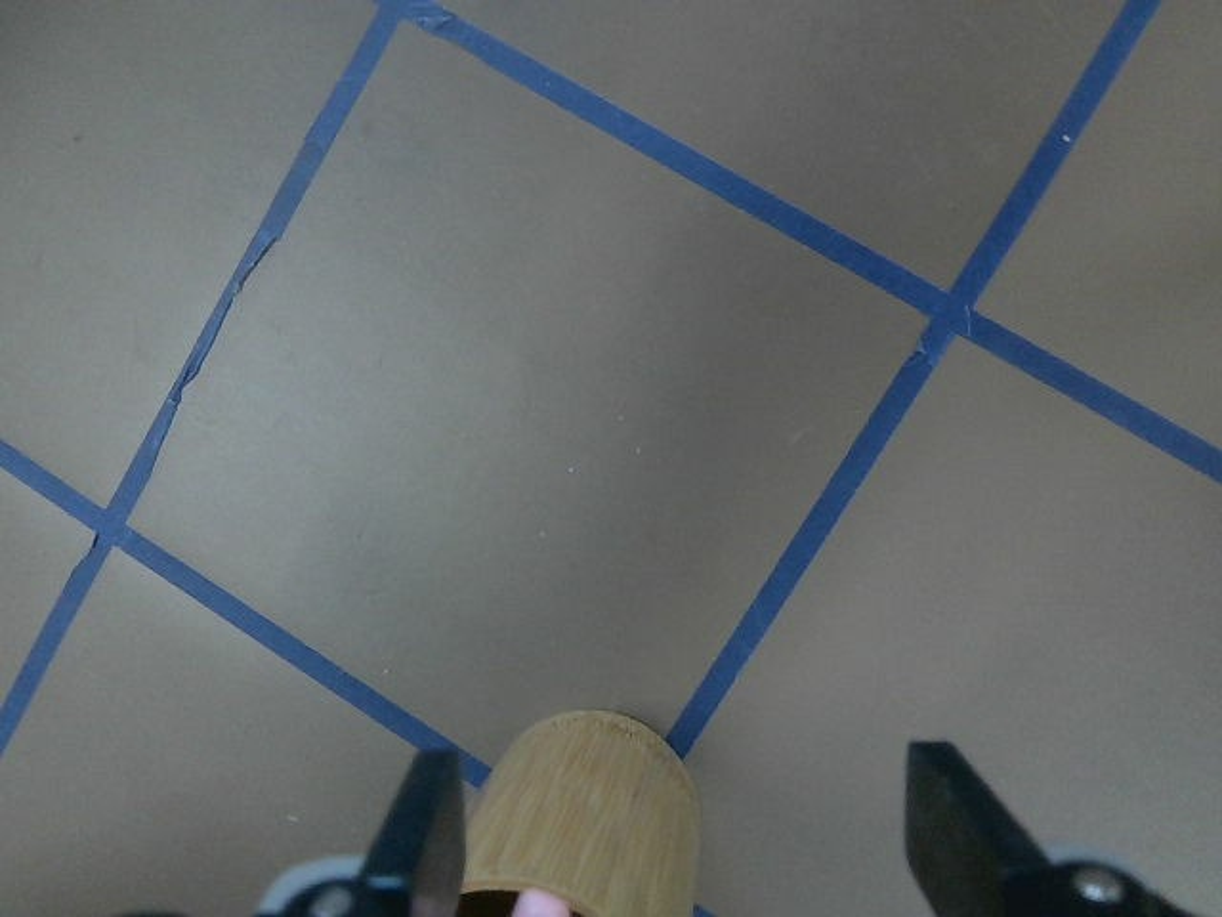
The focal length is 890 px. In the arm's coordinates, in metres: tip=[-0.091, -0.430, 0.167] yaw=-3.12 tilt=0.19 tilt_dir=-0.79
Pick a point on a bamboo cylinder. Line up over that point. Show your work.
Bamboo cylinder: pixel (587, 812)
Going straight down, the gripper lands at: (711, 624)
Gap right in the image ≈ -0.033 m
Gap up in the image ≈ -0.040 m
Image right, in the arm's axes = (cos(yaw), sin(yaw)) = (cos(-3.12), sin(-3.12)) = (-1.000, -0.022)
Image up, in the arm's axes = (-sin(yaw), cos(yaw)) = (0.022, -1.000)
Move = gap right * image right + gap up * image up = -0.033 * (-1.000, -0.022) + (-0.040) * (0.022, -1.000) = (0.032, 0.041) m
Goal = tip + move = (-0.091, -0.430) + (0.032, 0.041) = (-0.059, -0.389) m
Distance to move = sqrt(0.032^2 + 0.041^2) = 0.052 m
Lined up already (within 0.02 m)? 0.052 >= 0.02, so no
